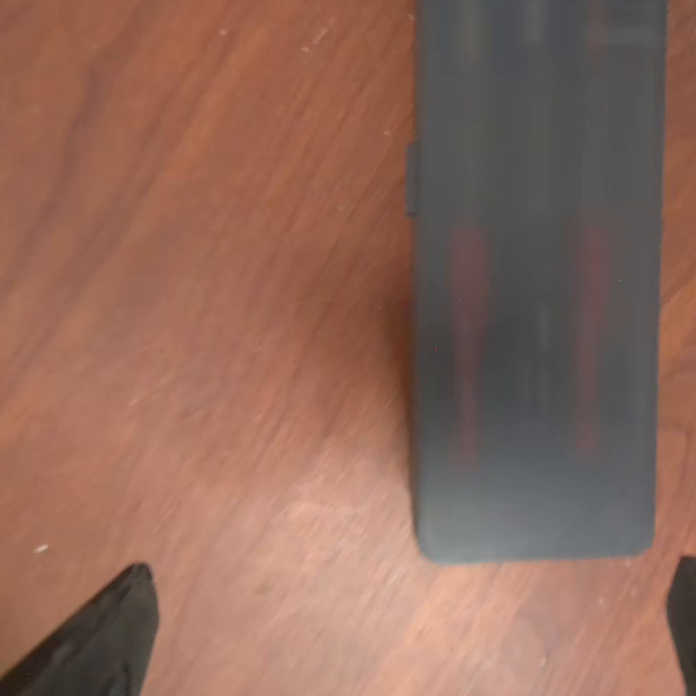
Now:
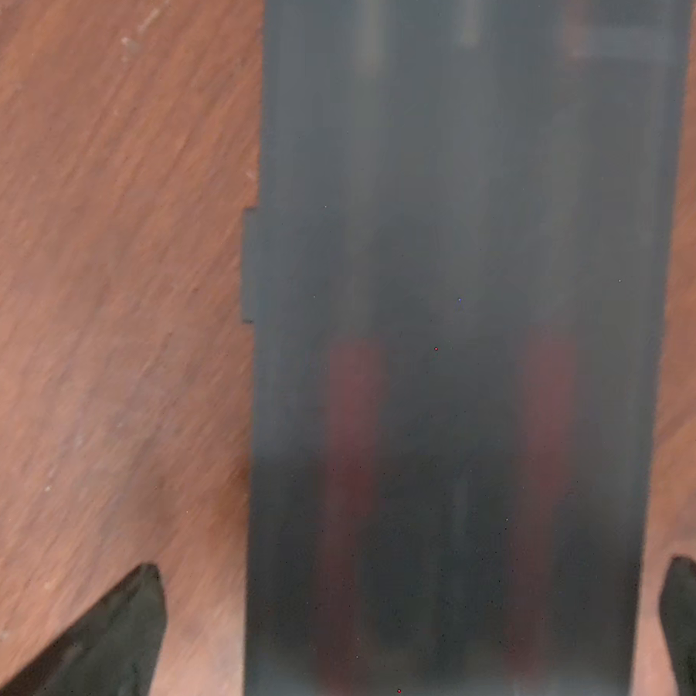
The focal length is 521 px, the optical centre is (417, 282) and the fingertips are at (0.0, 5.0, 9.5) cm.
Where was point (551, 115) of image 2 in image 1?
[582, 85]
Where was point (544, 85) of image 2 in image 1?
[576, 66]
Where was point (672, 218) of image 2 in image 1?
[662, 151]
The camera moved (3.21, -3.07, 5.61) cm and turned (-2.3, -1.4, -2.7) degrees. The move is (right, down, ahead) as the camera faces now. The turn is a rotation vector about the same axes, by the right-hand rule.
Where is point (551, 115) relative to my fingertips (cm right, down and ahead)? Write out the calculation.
Same point in image 1: (582, 85)
Lens distortion: small
With the camera's turn undone = (582, 85) rotated by (2.3, 1.4, 2.7) degrees = (609, 67)
Shift in x = 609 - 551 = 58 px
Pixels from centre = 609 - 417 = 192 px
Depth = (focal length * move right - pixels from centre * move ahead) / shift = (521 * 3.21 - 192 * 5.61) / 58 = (1672.41 - 1077.12) / 58 = 595.29 / 58 = 10.3 cm
Right of the camera ≈ 2.6 cm
Down from the camera ≈ -3.1 cm
From the fingertips = (right, down, depth) - fingertips = (2.6, -3.1, 10.3) - (0.0, 5.0, 9.5) = (2.6, -8.1, 0.8) cm
Between the fingers? no
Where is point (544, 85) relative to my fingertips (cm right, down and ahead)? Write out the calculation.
Same point in image 1: (576, 66)
Lens distortion: small
With the camera's turn undone = (576, 66) rotated by (2.3, 1.4, 2.7) degrees = (604, 47)
Shift in x = 604 - 544 = 60 px
Pixels from centre = 604 - 417 = 187 px
Depth = (focal length * move right - pixels from centre * move ahead) / shift = (521 * 3.21 - 187 * 5.61) / 60 = (1672.41 - 1049.07) / 60 = 623.34 / 60 = 10.4 cm
Right of the camera ≈ 2.5 cm
Down from the camera ≈ -3.7 cm
From the fingertips = (right, down, depth) - fingertips = (2.5, -3.7, 10.4) - (0.0, 5.0, 9.5) = (2.5, -8.7, 0.9) cm
Between the fingers? no
